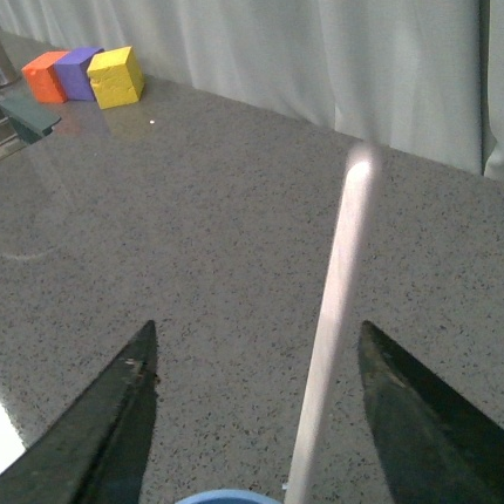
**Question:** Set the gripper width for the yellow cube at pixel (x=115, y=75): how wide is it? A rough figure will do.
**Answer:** About 8 centimeters, judging by the image.

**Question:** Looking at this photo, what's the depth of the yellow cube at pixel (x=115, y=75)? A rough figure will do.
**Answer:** 67 centimeters, roughly.

